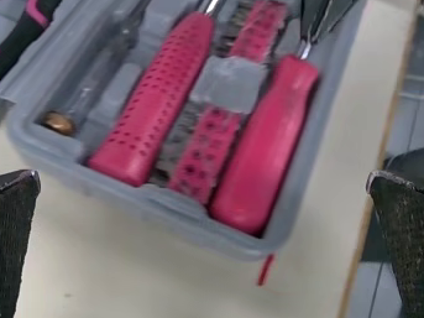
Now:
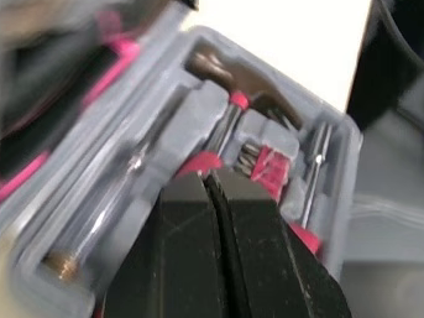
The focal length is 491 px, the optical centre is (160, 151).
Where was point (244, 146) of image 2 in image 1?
[239, 2]
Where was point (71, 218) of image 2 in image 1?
[61, 86]
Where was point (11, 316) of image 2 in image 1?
hidden
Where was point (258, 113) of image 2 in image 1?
out of view
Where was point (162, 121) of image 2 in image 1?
out of view
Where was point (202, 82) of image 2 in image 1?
out of view
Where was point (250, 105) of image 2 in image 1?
out of view
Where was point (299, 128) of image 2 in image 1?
out of view
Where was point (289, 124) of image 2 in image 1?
out of view
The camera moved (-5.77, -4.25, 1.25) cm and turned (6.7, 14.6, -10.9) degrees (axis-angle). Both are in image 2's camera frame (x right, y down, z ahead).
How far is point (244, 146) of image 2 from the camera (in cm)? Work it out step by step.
Same point in image 1: (239, 2)
Lens distortion: small
With the camera's turn undone = (239, 2) rotated by (-6.7, -14.6, 10.9) degrees = (134, 70)
Parallax in x = 134 - 244 = -110 px
Pixels from centre = 134 - 160 = -26 px
Depth = (focal length · move right - pixels from centre · move ahead) / parallax = (491 · (-5.77) - (-26) · 1.25) / (-110) = (-2833.07 - (-32.5)) / (-110) = -2800.57 / (-110) = 25.5 cm
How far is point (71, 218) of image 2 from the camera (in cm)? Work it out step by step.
Same point in image 1: (61, 86)
Lens distortion: small
With the camera's turn undone = (61, 86) rotated by (-6.7, -14.6, 10.9) degrees = (-67, 109)
Parallax in x = -67 - 71 = -138 px
Pixels from centre = -67 - 160 = -227 px
Depth = (focal length · move right - pixels from centre · move ahead) / parallax = (491 · (-5.77) - (-227) · 1.25) / (-138) = (-2833.07 - (-283.75)) / (-138) = -2549.32 / (-138) = 18.5 cm
